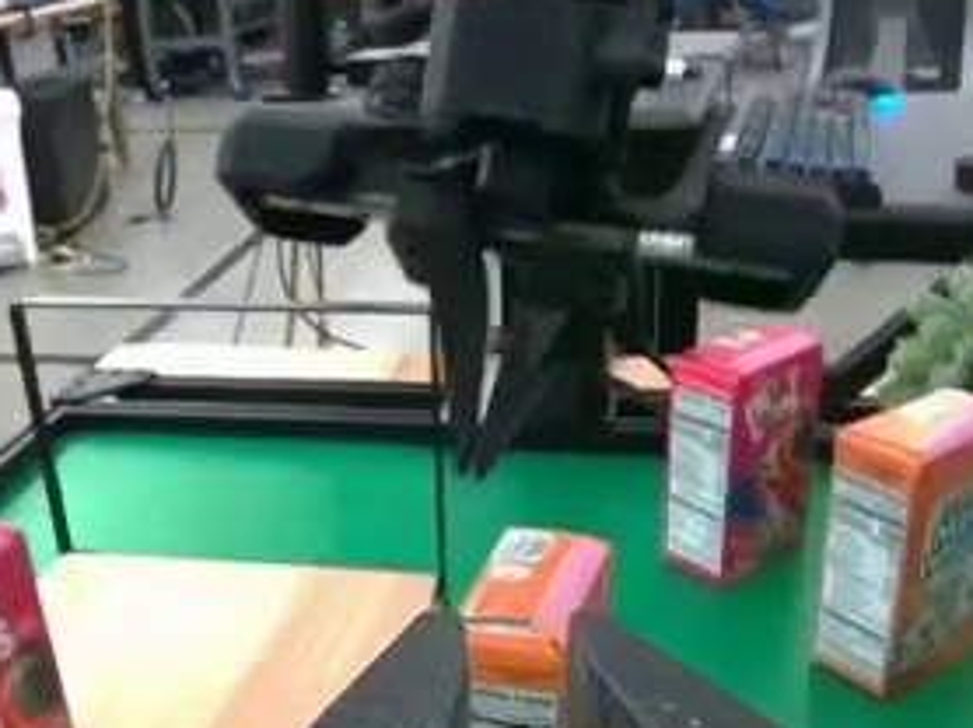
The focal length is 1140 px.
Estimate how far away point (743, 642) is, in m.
0.56
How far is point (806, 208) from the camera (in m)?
0.33
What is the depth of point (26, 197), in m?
4.34
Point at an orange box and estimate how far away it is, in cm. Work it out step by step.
Pixel: (918, 481)
Edge pixels: (888, 696), (933, 394)
Size in pixels = √((933 − 888)² + (696 − 394)²) = 305 px
True size ≈ 13.6 cm
Distance from the camera = focal length × true size ÷ size in pixels = 1140 × 13.6 ÷ 305 = 50.8 cm
